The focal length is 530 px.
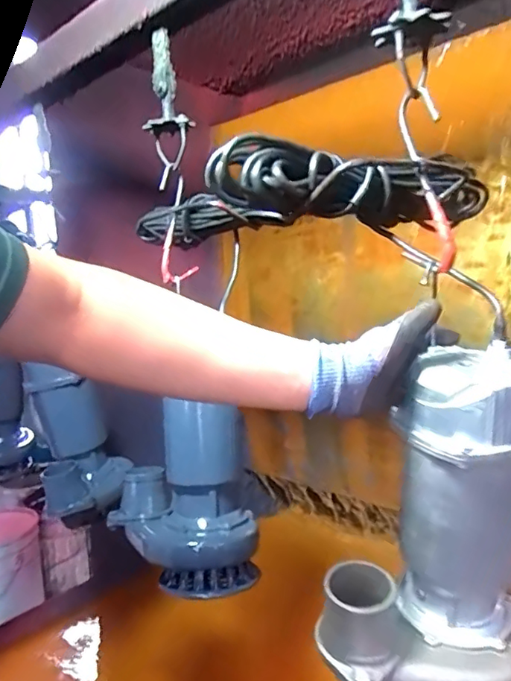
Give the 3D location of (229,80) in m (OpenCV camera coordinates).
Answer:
(-0.084, -0.849, 1.744)

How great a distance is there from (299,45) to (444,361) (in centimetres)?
132.3

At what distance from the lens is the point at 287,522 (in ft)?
6.720

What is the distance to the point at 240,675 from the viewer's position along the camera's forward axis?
132.4 centimetres

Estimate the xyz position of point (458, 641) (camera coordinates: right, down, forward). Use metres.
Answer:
(0.212, 0.314, 0.559)

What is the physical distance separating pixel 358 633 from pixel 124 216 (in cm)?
116.7

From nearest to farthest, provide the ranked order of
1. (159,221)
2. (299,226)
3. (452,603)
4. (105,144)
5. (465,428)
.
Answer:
(465,428) → (452,603) → (159,221) → (105,144) → (299,226)

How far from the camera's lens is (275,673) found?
1.327 metres

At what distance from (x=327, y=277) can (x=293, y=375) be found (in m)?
1.115

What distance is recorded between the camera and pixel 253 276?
1.713 m

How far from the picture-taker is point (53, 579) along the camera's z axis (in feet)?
5.768

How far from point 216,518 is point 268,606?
0.933 metres

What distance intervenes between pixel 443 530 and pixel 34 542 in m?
1.494

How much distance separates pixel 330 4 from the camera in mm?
1332

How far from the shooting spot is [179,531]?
79.1 cm

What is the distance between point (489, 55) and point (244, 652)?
1612 mm

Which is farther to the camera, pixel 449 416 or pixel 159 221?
pixel 159 221

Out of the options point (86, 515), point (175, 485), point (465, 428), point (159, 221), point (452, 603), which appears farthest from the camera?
point (86, 515)

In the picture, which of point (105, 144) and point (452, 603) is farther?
point (105, 144)

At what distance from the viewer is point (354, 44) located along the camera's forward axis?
1512mm

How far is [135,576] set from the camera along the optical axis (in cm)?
169.0

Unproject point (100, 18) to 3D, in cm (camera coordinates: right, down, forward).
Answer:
(-23.7, -49.0, 81.5)

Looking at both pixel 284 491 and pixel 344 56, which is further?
pixel 284 491
